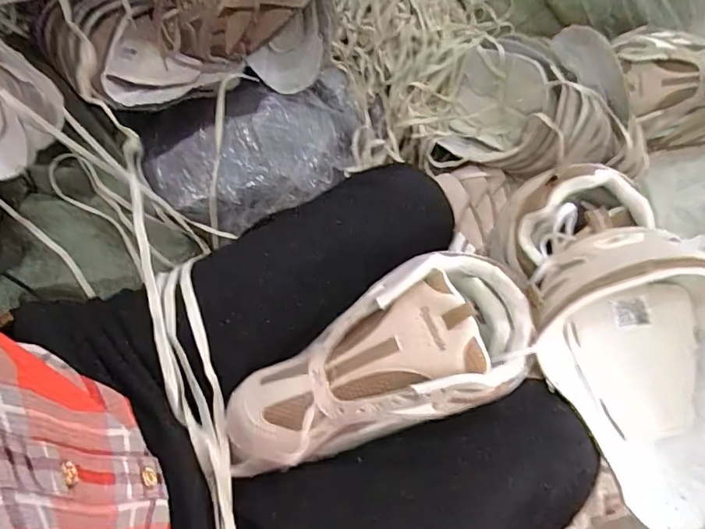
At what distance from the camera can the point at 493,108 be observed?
82.7 centimetres

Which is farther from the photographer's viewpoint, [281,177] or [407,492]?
[281,177]

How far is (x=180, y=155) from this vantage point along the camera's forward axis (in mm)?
719

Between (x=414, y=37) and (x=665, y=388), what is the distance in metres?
0.67

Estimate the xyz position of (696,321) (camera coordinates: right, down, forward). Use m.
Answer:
(0.271, 0.045, 0.392)

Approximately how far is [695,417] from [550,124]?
0.45 m

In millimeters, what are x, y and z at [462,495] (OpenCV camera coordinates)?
(81, 171, 369)

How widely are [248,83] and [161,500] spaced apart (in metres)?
0.61

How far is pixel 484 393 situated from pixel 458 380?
2.9cm

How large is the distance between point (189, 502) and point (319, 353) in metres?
0.14

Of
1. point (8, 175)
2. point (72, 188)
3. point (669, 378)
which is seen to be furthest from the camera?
point (72, 188)

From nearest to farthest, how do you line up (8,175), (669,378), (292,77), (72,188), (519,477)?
1. (519,477)
2. (669,378)
3. (8,175)
4. (72,188)
5. (292,77)

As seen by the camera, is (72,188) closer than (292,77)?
Yes

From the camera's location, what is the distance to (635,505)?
0.38m

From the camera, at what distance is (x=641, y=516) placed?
0.39 metres

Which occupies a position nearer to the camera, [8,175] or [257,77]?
[8,175]

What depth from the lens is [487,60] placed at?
796mm

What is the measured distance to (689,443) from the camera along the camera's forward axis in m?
0.41

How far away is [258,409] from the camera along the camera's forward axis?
0.38 metres

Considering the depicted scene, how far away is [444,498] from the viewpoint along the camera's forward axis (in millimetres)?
369

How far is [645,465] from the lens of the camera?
0.42 m

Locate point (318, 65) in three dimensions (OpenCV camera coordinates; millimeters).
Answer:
(-53, -309, 774)

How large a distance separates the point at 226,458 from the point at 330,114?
22.55 inches
